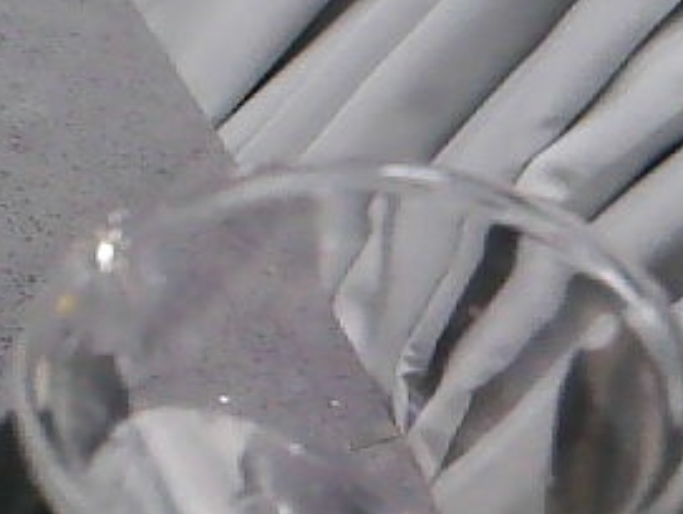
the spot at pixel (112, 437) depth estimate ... 10.9 cm
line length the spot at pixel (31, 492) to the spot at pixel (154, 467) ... 2.3 cm
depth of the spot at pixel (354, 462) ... 12.4 cm
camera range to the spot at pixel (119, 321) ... 10.3 cm
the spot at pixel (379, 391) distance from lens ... 11.8 cm
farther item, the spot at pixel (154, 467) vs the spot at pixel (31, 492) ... the spot at pixel (154, 467)
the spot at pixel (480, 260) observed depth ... 10.7 cm
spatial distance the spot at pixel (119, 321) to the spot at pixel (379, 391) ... 2.8 cm
